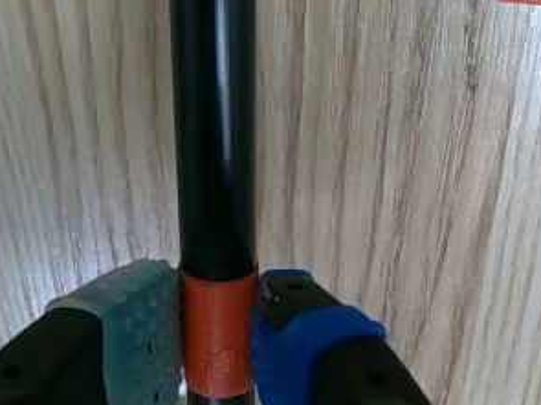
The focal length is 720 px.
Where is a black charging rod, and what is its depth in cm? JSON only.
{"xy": [209, 57], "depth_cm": 9.2}
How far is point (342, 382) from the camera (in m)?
0.084
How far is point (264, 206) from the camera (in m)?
0.130
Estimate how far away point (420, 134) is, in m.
0.123
